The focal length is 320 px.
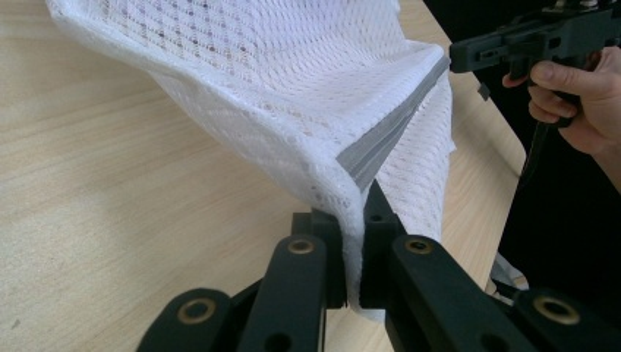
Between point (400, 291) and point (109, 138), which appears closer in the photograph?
point (400, 291)

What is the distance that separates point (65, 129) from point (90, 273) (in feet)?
0.19

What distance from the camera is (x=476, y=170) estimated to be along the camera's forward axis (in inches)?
14.96

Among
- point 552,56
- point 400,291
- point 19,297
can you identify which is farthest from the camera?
point 552,56

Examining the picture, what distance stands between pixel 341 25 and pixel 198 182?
0.596 ft

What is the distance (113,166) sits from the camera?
0.13 metres

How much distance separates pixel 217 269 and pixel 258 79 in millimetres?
111

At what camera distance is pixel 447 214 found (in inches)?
11.62

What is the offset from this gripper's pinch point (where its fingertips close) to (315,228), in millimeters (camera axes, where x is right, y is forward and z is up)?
(-8, -33, -6)

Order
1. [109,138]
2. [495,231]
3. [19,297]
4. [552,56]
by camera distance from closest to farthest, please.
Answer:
[19,297] < [109,138] < [552,56] < [495,231]

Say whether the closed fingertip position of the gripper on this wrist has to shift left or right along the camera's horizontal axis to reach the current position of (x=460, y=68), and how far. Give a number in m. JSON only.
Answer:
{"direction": "right", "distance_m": 0.121}

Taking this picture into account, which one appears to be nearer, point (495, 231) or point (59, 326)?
point (59, 326)

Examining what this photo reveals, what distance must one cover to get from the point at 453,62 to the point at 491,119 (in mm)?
274

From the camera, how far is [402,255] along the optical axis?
68 millimetres

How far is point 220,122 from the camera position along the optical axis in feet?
0.32

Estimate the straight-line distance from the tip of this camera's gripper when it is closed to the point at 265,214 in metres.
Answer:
0.06

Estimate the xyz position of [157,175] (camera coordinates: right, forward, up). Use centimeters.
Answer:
(-6.6, 13.6, 0.0)

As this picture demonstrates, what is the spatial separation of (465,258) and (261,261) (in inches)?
8.48

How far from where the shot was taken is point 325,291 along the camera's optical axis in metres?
0.06

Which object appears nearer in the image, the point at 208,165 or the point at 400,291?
the point at 400,291

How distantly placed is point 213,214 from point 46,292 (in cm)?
6.2

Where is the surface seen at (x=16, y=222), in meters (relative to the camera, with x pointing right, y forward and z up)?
(-0.097, 0.104, -0.015)

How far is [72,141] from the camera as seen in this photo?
12.3 centimetres

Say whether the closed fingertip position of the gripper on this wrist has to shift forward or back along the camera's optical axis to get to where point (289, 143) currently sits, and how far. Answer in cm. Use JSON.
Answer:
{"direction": "back", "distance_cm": 2.7}

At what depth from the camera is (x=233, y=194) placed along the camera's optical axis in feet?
0.51

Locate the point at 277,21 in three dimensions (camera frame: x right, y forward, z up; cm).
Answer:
(-2.1, 20.5, 10.0)

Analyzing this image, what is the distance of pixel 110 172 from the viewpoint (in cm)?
12.7
